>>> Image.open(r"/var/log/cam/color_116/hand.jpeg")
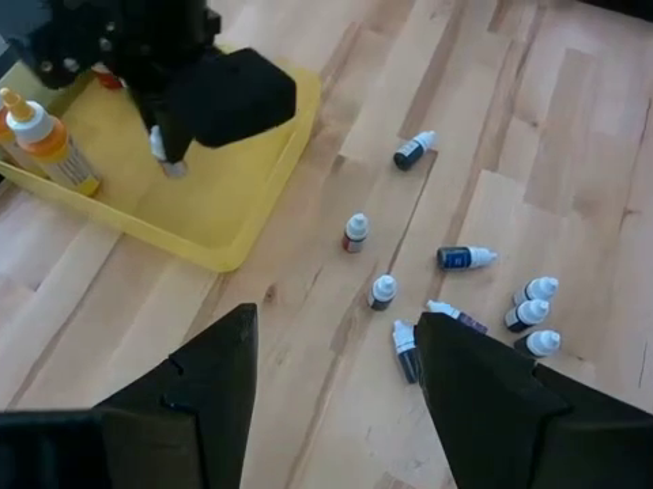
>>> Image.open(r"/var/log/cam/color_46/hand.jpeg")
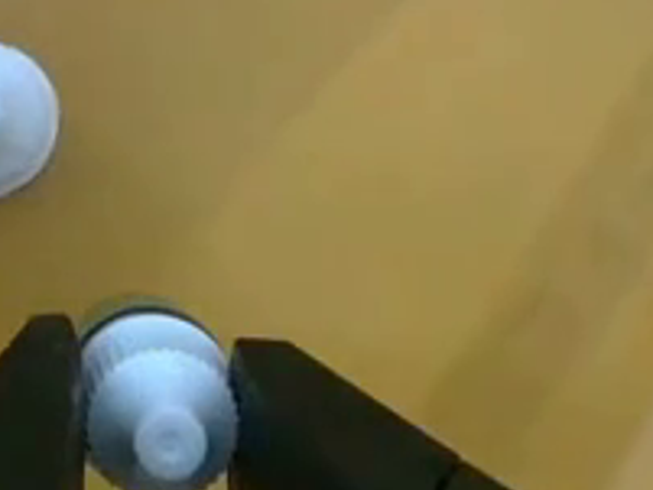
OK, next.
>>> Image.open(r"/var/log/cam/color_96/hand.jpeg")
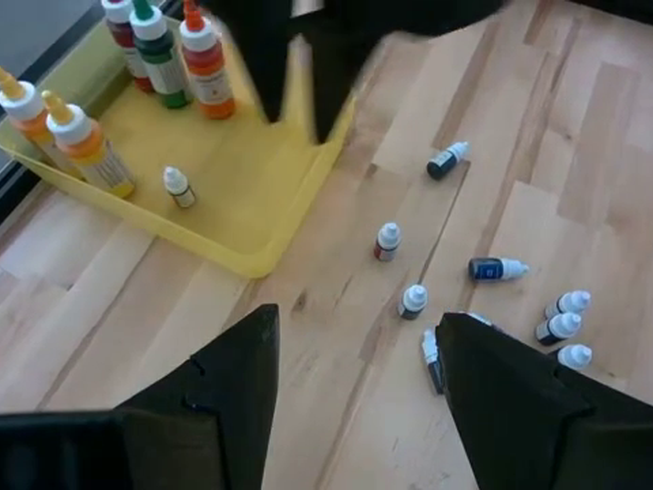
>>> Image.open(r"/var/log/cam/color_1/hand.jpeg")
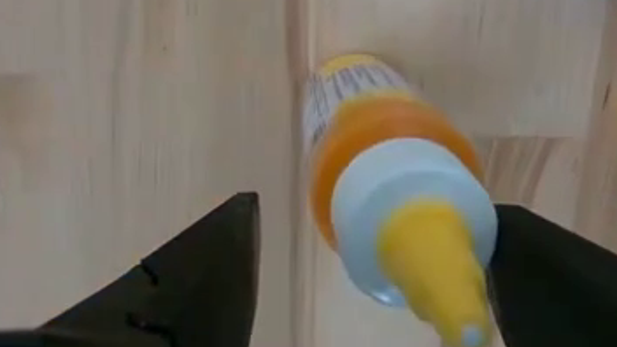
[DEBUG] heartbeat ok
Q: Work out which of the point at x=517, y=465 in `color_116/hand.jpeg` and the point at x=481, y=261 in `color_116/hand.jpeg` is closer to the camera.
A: point at x=517, y=465 in `color_116/hand.jpeg`
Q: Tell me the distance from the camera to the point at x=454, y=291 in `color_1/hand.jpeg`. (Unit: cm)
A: 7.4
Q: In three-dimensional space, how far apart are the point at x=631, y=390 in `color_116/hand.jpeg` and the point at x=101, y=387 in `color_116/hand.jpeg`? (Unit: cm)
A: 40.8
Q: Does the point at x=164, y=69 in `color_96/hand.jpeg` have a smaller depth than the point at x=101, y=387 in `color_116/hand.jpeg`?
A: no
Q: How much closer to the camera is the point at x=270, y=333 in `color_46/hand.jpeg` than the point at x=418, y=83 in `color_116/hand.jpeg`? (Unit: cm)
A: 31.4
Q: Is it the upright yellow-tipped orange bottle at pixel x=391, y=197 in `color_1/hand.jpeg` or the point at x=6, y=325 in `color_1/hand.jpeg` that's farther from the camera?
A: point at x=6, y=325 in `color_1/hand.jpeg`
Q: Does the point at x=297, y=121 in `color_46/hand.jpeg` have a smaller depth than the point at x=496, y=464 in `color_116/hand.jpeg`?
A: no
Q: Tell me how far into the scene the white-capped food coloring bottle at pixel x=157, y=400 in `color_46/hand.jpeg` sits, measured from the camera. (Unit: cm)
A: 9.2
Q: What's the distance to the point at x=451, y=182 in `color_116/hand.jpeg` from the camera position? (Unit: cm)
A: 42.0
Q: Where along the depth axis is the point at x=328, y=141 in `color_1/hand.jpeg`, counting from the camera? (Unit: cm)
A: 11.3
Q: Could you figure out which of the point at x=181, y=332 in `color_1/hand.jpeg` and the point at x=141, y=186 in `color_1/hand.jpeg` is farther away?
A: point at x=141, y=186 in `color_1/hand.jpeg`
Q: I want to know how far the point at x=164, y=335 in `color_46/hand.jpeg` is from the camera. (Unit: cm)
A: 10.1
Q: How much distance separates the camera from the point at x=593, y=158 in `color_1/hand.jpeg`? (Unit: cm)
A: 19.5
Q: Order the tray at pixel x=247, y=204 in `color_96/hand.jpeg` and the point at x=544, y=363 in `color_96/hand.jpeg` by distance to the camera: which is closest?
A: point at x=544, y=363 in `color_96/hand.jpeg`
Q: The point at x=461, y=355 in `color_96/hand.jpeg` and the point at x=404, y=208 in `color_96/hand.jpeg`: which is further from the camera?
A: point at x=404, y=208 in `color_96/hand.jpeg`
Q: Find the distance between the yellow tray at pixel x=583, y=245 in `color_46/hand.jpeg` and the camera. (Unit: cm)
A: 16.7
